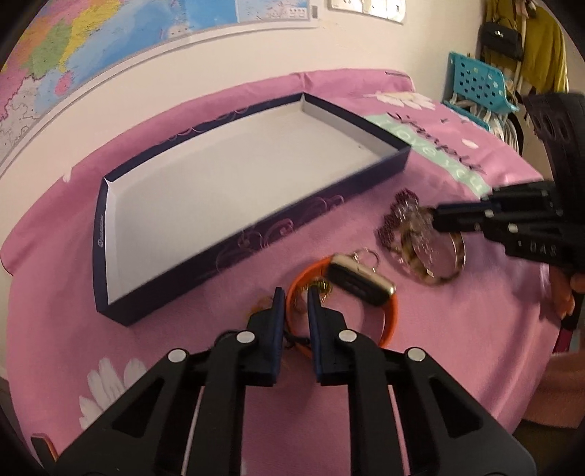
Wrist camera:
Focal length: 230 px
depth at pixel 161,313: 0.13 metres.
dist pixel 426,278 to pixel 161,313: 0.19 metres.
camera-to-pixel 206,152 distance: 0.24 metres.
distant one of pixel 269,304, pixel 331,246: Pixel 331,246.
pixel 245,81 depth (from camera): 0.30 metres.
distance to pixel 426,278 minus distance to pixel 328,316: 0.05 metres.
